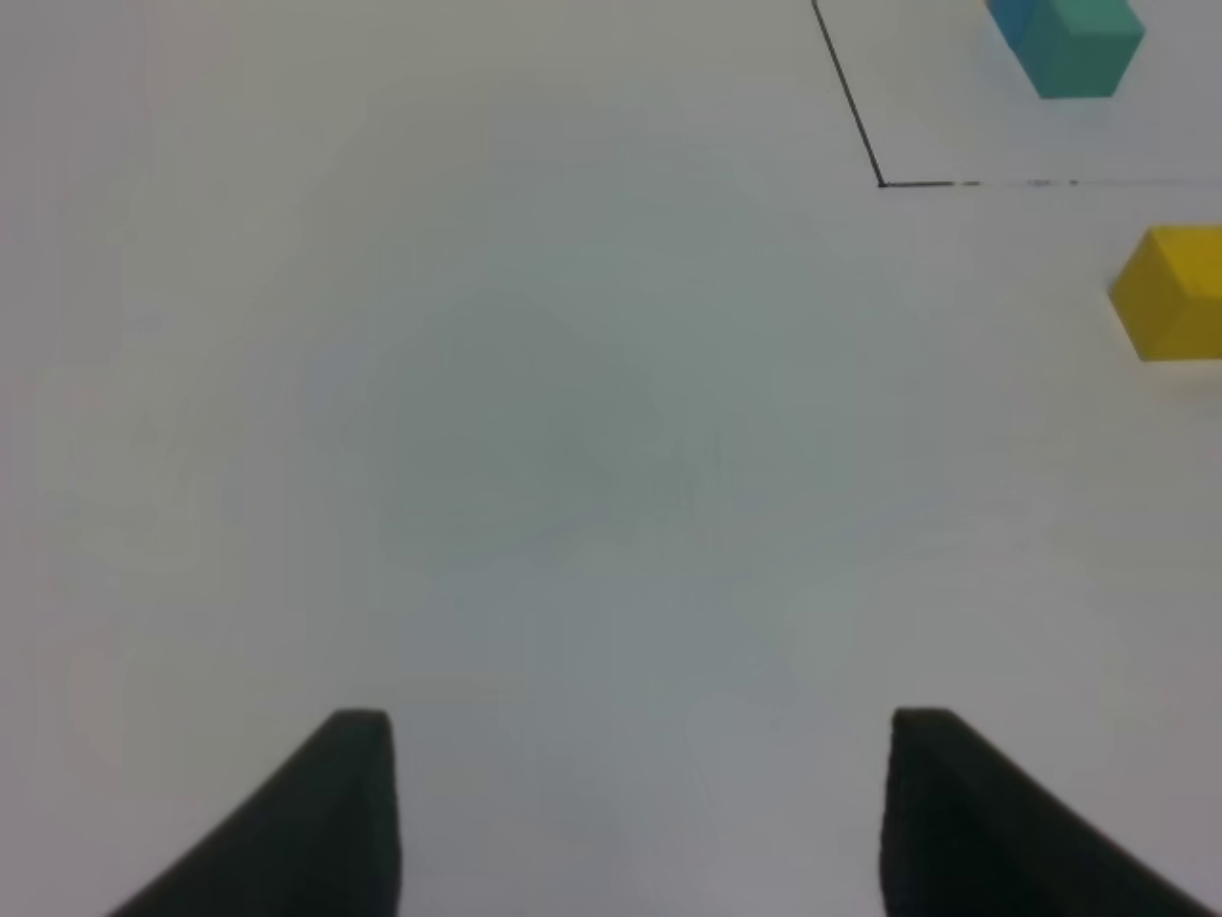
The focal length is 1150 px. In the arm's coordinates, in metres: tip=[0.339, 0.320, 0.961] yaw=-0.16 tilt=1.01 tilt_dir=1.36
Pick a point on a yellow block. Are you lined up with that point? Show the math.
Yellow block: pixel (1169, 287)
Going straight down, the gripper lands: below the picture
Gap right in the picture ≈ 0.238 m
Gap up in the picture ≈ 0.279 m
Picture right, in the arm's axes = (cos(yaw), sin(yaw)) = (cos(-0.16), sin(-0.16)) = (0.987, -0.159)
Picture up, in the arm's axes = (-sin(yaw), cos(yaw)) = (0.159, 0.987)
Move = gap right × picture right + gap up × picture up = 0.238 × (0.987, -0.159) + 0.279 × (0.159, 0.987) = (0.279, 0.238) m
Goal = tip + move = (0.339, 0.320) + (0.279, 0.238) = (0.618, 0.558) m
Length of the move = √(0.279² + 0.238²) = 0.367 m
Lined up (within 0.02 m)? 0.367 ≥ 0.02, so no
